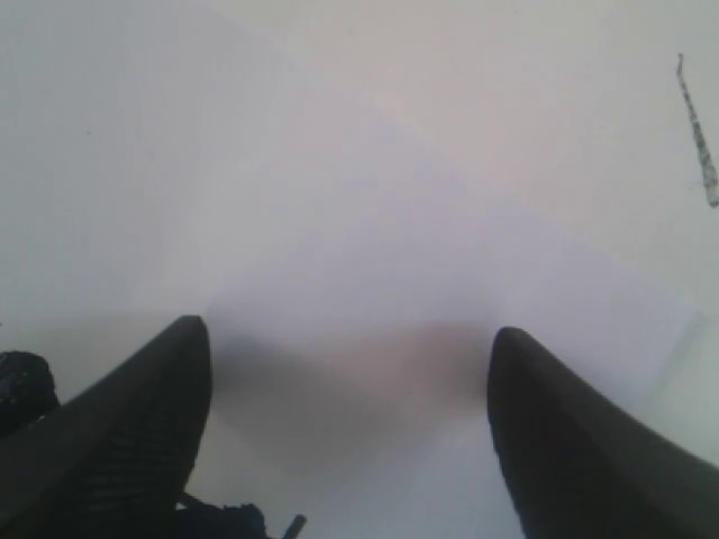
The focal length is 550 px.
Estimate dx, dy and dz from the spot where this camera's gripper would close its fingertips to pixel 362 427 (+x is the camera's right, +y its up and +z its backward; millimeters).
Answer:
(2, -10, -8)

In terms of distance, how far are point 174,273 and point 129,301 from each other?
12 millimetres

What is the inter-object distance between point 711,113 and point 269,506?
135mm

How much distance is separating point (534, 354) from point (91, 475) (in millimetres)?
76

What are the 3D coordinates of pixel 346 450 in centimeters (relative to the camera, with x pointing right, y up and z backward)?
(-0.3, -4.7, -12.8)

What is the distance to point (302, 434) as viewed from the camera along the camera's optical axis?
127mm

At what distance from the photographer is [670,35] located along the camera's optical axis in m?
0.126

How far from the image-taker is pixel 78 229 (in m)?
0.123

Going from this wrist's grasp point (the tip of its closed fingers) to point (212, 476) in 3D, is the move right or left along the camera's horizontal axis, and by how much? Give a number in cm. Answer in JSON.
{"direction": "left", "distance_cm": 3.2}

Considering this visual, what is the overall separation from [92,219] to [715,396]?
148 millimetres

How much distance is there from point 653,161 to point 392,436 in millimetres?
87

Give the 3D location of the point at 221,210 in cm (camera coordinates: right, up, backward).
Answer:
(-3.1, 0.8, -12.4)

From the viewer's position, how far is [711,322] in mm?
129

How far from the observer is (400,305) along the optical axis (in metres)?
0.127

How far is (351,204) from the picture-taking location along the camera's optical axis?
12.5 cm

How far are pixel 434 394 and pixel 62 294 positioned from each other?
8.6cm

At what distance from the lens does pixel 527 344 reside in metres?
0.110

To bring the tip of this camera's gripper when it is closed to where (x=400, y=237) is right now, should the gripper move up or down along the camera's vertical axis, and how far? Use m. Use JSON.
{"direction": "up", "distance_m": 0.034}

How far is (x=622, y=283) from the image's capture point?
0.420ft

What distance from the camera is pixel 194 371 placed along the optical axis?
10.7 cm

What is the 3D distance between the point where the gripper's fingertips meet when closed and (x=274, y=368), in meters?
0.020

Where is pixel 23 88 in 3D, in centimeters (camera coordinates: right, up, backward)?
(-7.3, 3.5, -12.2)
